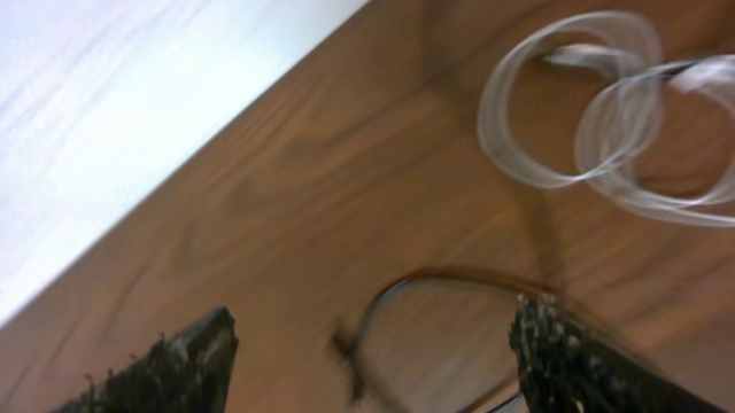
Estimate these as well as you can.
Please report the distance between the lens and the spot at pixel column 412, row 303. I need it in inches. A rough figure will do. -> ~12 in
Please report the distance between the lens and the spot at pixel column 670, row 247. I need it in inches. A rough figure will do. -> ~10 in
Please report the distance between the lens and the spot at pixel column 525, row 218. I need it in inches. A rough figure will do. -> ~11 in
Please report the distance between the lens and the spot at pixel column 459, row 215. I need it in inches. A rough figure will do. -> ~12 in
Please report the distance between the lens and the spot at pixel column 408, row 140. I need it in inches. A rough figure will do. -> ~12 in
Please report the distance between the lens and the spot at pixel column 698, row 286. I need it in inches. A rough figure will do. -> ~9 in
